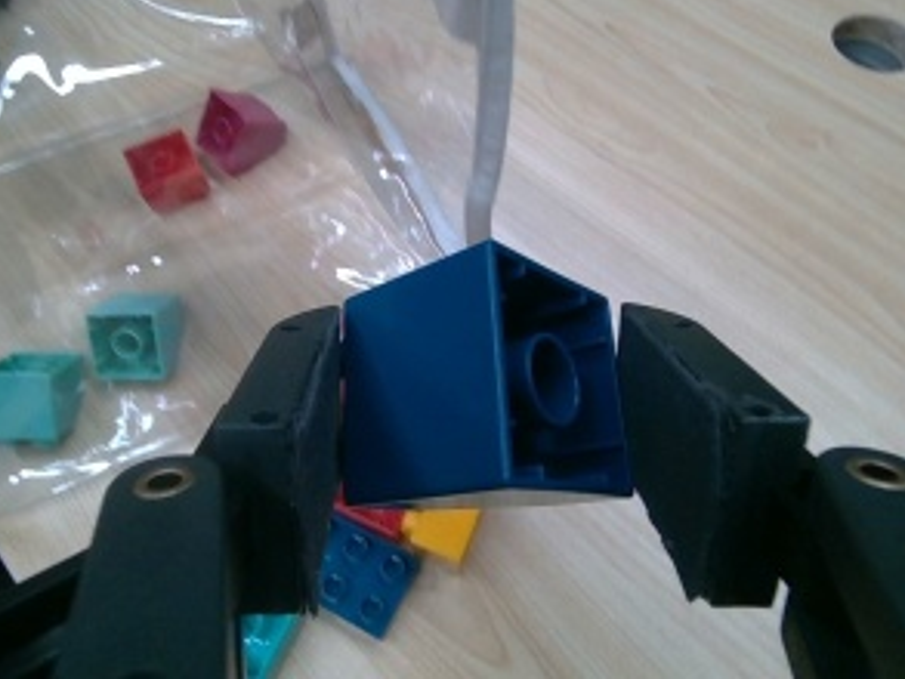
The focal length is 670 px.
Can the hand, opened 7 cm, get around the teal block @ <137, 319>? yes
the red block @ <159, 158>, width approximately 3.1 cm
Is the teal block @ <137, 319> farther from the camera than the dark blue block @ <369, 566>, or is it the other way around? the teal block
